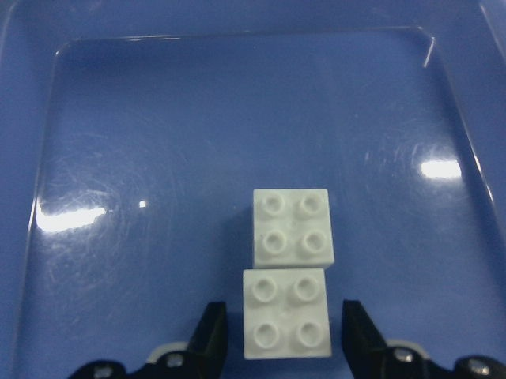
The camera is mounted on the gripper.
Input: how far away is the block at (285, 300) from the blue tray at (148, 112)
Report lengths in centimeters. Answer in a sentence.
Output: My estimate is 11.9 centimetres.
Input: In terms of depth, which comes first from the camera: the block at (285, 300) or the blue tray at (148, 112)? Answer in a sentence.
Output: That's the block.
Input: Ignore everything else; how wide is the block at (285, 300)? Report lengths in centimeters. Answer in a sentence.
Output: That'd be about 3.1 centimetres.
